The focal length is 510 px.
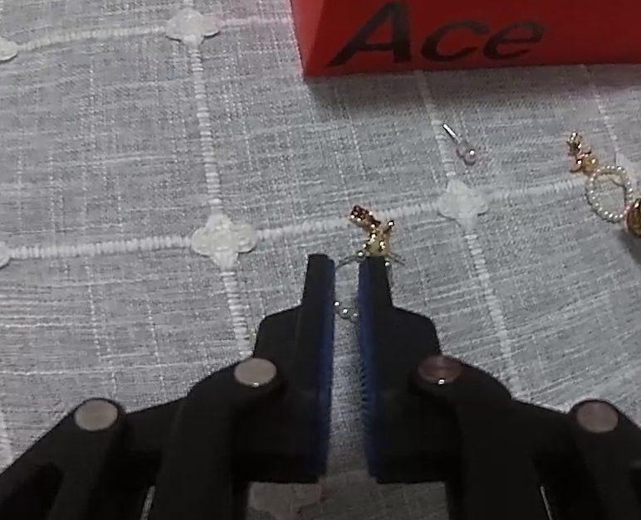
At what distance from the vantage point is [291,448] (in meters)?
0.078

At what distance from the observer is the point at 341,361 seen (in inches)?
5.42

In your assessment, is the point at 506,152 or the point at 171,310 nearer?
the point at 171,310

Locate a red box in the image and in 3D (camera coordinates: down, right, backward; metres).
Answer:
(532, 12), at (-0.072, 0.065, -0.131)

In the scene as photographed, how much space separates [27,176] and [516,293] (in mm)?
148

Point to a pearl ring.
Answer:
[603, 187]

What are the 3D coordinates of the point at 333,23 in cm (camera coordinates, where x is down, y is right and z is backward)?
(-6.2, 0.3, -12.5)

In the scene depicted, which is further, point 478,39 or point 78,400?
point 478,39

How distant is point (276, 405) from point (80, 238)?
3.14 inches

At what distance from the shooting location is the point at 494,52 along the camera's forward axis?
0.500 ft

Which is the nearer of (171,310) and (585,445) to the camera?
(585,445)

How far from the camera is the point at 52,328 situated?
12.3 cm

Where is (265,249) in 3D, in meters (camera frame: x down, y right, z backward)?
(-0.003, -0.015, -0.139)

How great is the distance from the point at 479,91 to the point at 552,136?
3.1 cm

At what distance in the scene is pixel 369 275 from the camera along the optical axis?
4.60 inches

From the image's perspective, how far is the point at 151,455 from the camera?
0.245 ft

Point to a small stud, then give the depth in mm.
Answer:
(466,145), 155 mm

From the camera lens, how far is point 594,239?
154mm

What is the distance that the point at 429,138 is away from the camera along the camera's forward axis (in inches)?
6.01

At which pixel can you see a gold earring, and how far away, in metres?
(376, 236), 0.144 metres
